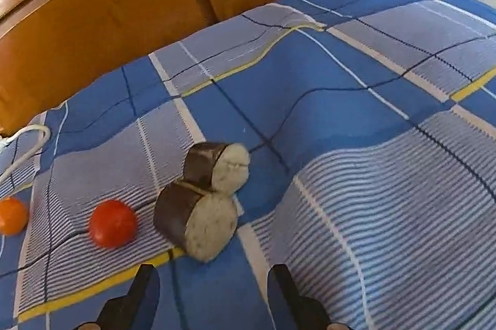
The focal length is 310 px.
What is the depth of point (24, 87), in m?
0.372
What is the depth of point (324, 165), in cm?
14.4
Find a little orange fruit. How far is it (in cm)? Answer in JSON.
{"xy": [9, 214], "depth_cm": 22.8}
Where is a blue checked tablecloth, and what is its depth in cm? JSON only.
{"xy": [445, 190], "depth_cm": 12.1}
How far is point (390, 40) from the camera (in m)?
0.221
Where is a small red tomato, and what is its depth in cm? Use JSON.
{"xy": [112, 222], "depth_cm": 17.2}
